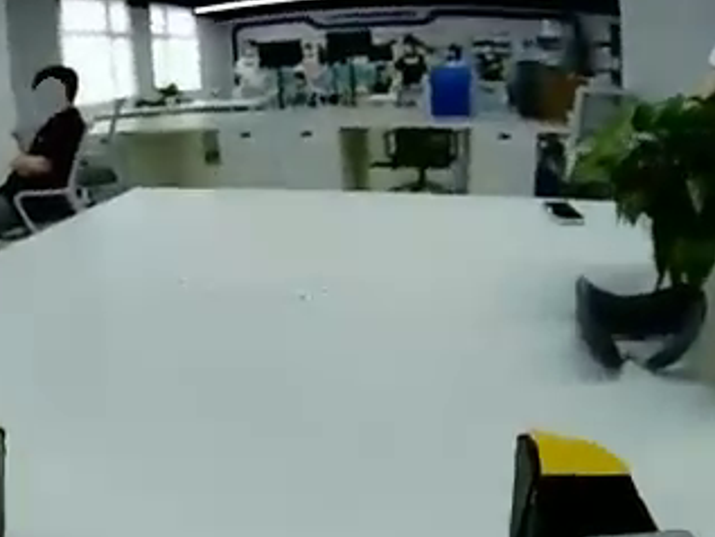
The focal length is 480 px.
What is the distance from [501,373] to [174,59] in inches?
203.81

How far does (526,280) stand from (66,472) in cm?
65.4

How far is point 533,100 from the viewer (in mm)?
2814

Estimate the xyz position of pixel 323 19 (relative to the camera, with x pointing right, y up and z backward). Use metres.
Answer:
(-0.286, 2.769, -4.800)

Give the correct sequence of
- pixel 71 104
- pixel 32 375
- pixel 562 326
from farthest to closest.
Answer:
pixel 71 104
pixel 562 326
pixel 32 375

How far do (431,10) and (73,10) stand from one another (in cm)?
396.5

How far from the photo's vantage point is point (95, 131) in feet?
9.849

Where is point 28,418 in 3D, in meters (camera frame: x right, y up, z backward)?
(-0.324, -0.168, -0.386)

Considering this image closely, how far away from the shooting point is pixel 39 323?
56.2 centimetres

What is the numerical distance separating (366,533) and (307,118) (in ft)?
8.632

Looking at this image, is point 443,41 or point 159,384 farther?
point 443,41

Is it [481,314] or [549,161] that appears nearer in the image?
[481,314]

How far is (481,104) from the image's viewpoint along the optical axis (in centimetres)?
312.6

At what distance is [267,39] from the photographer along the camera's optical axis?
4.795 metres

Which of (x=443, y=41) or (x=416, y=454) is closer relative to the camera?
(x=416, y=454)

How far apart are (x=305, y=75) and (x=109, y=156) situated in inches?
107.29

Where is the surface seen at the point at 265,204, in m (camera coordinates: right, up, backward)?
(-0.218, 0.151, -1.103)

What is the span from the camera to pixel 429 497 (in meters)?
0.352

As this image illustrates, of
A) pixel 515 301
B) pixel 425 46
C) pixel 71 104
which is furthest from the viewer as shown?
pixel 425 46

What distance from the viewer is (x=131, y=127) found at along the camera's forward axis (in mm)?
3115

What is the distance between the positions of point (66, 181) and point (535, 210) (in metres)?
2.043

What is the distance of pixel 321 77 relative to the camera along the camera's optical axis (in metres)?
4.860

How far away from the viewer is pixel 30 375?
0.451 metres
